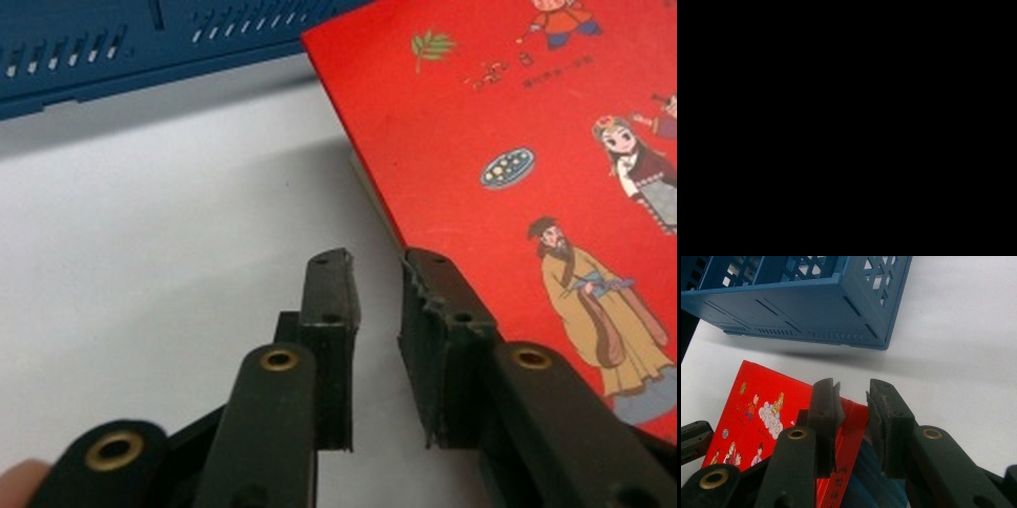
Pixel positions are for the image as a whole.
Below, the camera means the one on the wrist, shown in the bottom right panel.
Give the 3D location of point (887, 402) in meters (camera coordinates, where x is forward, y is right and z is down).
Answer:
(0.083, 0.014, 0.007)

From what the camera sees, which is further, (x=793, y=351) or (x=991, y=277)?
(x=793, y=351)

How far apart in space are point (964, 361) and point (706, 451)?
0.250 meters

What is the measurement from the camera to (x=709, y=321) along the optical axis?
28.8cm

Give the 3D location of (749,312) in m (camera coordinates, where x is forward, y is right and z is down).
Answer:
(0.212, -0.095, -0.066)

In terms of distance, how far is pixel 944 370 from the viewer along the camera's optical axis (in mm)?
182

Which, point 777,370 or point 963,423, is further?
point 777,370

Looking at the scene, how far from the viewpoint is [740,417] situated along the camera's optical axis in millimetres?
193

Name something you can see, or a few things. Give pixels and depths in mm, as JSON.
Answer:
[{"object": "cover", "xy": [850, 413], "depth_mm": 121}]

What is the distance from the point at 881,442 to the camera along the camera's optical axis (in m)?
0.081

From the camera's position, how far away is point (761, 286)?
0.156 meters

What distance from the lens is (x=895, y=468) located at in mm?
79

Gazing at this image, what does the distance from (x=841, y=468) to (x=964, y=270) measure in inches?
7.32

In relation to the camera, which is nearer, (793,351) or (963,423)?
(963,423)

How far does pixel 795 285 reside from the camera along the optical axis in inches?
5.51

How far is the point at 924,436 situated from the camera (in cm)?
7.1
